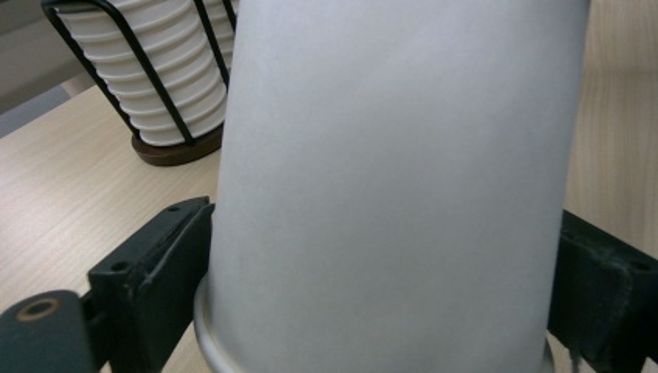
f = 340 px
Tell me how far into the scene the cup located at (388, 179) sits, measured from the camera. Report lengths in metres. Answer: 0.050
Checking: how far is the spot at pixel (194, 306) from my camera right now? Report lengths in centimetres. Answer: 7.7
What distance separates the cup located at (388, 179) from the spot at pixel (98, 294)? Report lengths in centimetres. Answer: 5.7
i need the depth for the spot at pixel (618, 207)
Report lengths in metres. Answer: 0.173
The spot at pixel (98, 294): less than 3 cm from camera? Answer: no
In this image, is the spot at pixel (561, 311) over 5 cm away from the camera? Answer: yes
